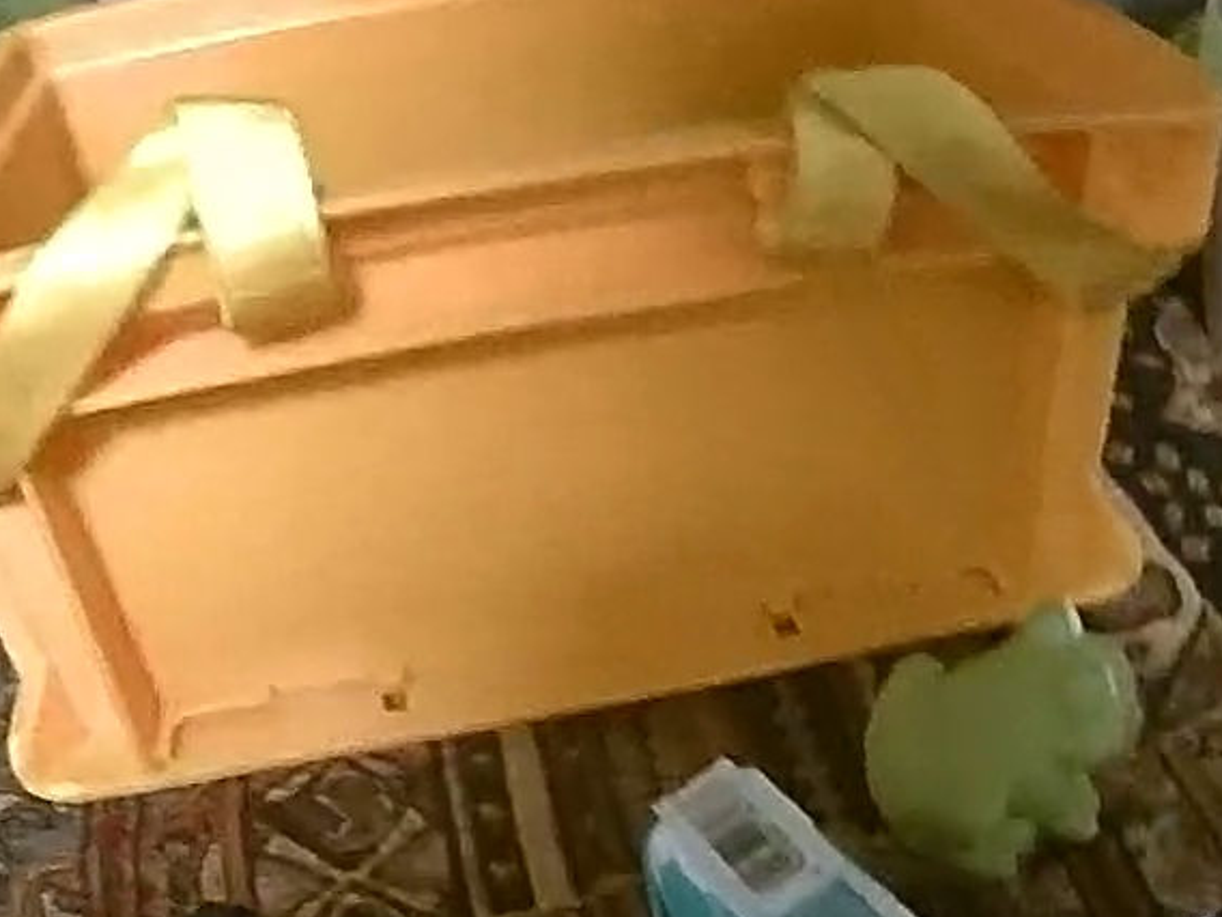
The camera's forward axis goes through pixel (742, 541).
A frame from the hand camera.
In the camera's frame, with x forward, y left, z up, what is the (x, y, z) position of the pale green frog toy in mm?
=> 272, -56, -39
